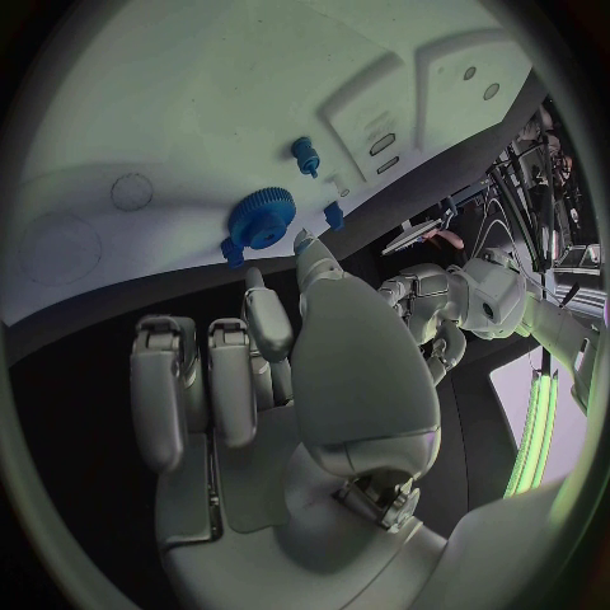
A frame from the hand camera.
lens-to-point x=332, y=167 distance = 124 millimetres
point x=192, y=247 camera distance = 130 millimetres
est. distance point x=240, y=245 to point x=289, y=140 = 87 millimetres
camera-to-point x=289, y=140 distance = 84 millimetres
